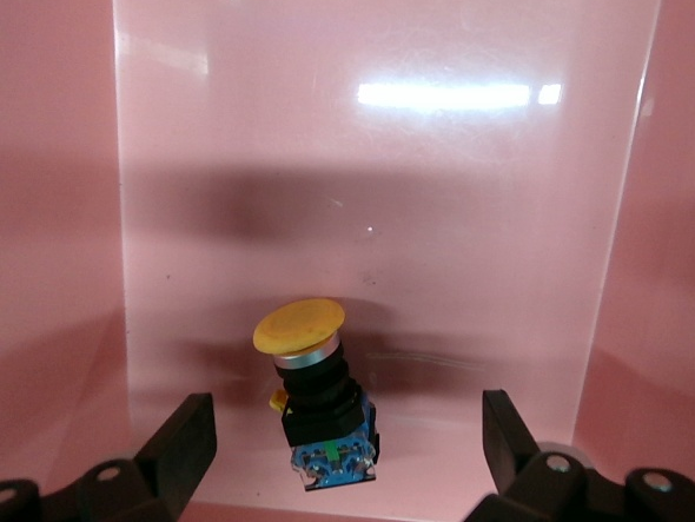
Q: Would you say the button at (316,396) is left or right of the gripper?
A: Left
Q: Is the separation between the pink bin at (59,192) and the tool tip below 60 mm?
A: No
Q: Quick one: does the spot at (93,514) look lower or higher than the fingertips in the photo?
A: Lower
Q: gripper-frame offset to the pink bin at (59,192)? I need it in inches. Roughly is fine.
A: Left 4 in / up 3 in / forward 1 in
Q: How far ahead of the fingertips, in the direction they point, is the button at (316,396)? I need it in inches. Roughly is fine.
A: 1 in
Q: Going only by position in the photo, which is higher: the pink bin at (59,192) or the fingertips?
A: The pink bin at (59,192)
